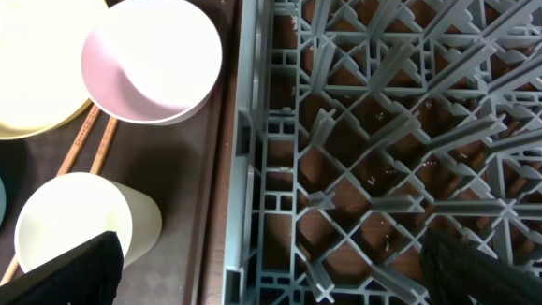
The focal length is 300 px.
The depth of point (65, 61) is 12.0 in.
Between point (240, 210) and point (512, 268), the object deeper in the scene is point (240, 210).
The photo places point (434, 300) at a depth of 3.6 in.
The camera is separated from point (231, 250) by 6.9 in.
